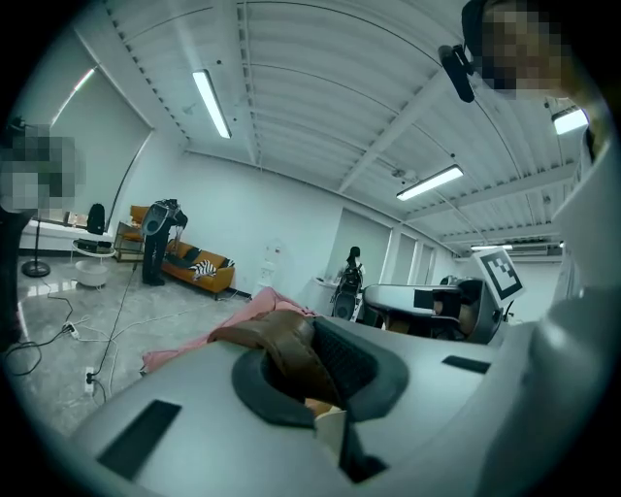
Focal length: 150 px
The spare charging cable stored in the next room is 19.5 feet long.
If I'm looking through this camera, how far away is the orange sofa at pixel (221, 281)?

7.2 feet

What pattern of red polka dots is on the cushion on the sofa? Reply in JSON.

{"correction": "The cushion does not have red polka dots; it has black and white stripes."}

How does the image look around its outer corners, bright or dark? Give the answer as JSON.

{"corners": "dark"}

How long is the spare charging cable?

The spare charging cable is 19.5 feet long.

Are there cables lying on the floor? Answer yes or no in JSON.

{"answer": "yes"}

